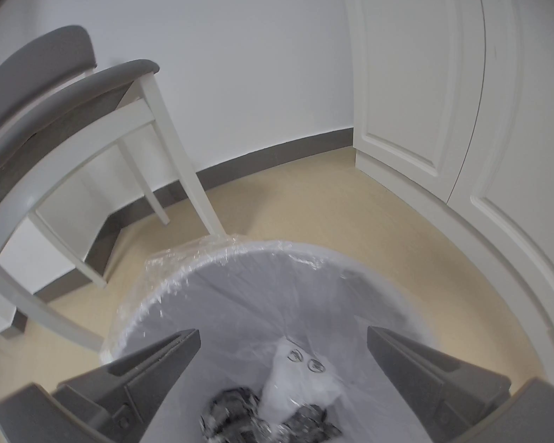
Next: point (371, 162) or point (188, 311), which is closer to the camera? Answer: point (188, 311)
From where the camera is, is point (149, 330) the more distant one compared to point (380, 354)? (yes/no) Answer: yes
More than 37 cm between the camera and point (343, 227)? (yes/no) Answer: yes
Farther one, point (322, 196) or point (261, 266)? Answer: point (322, 196)
